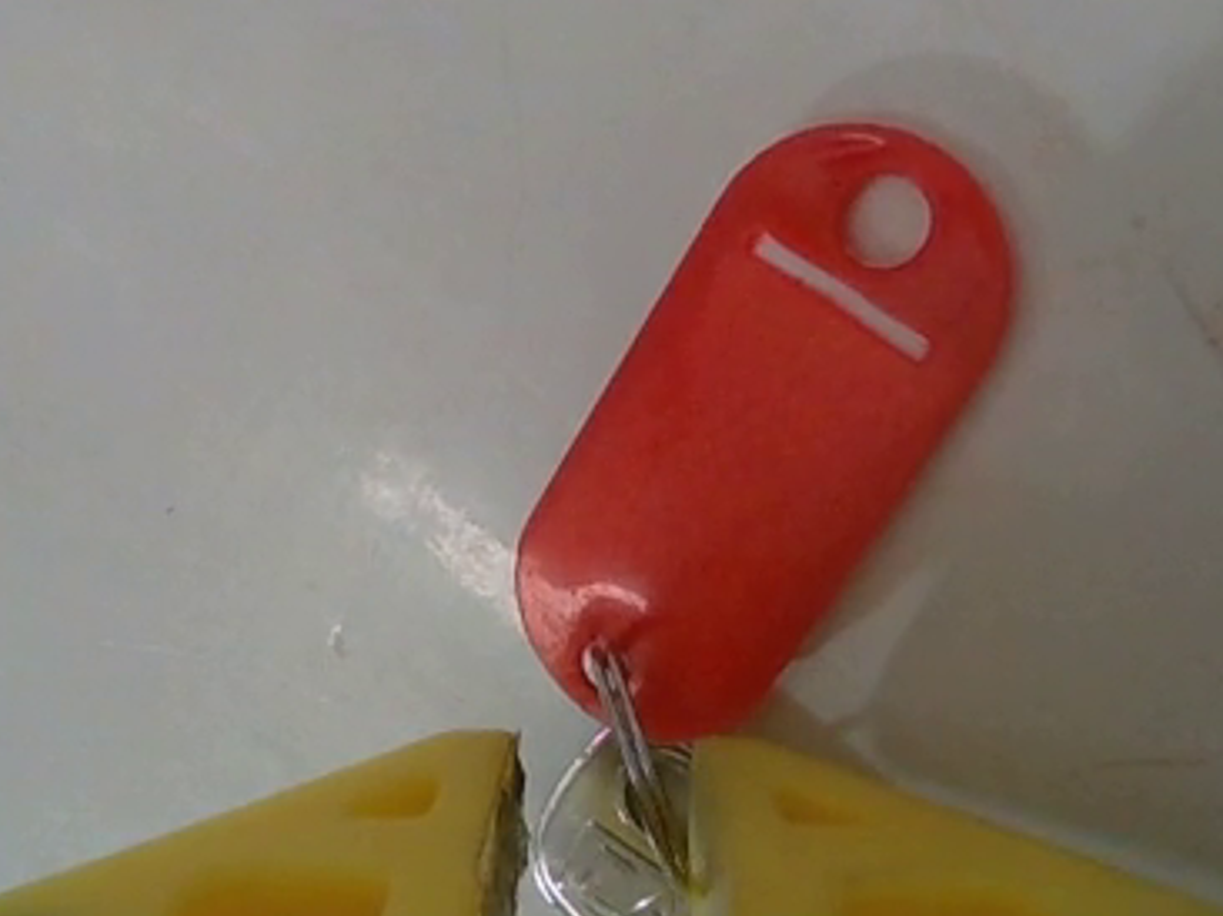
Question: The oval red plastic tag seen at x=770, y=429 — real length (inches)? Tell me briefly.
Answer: around 1.7 in

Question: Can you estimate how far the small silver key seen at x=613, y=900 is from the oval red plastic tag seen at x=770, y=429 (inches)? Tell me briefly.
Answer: Best guess: 1.6 in.

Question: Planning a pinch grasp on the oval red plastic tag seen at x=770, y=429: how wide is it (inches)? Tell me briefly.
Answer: About 0.9 in.

